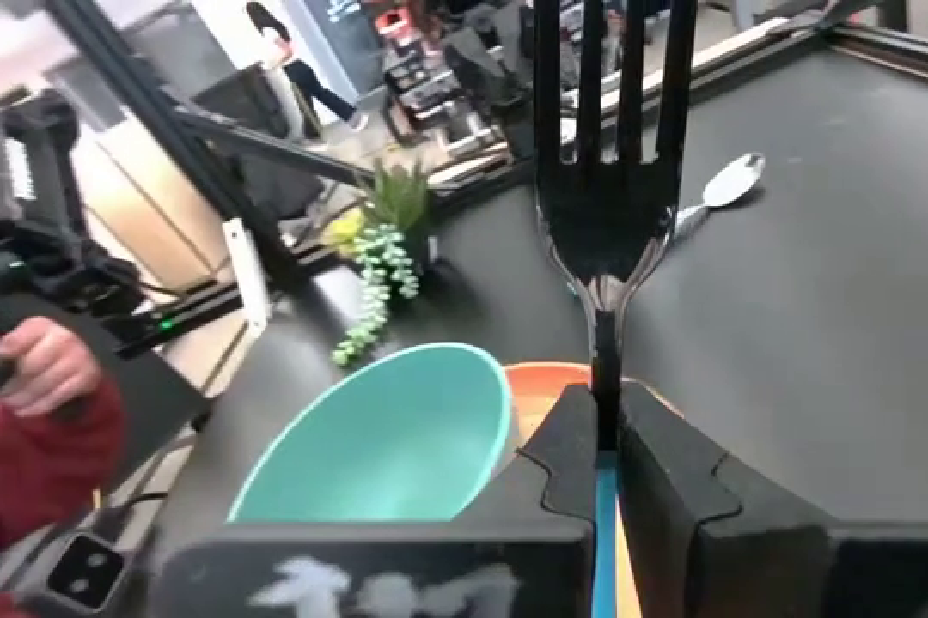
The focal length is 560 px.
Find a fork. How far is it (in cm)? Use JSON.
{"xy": [605, 191], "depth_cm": 10.4}
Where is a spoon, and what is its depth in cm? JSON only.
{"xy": [731, 182], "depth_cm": 46.8}
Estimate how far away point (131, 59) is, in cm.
58.3
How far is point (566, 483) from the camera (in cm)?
6.6
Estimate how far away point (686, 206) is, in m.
0.48
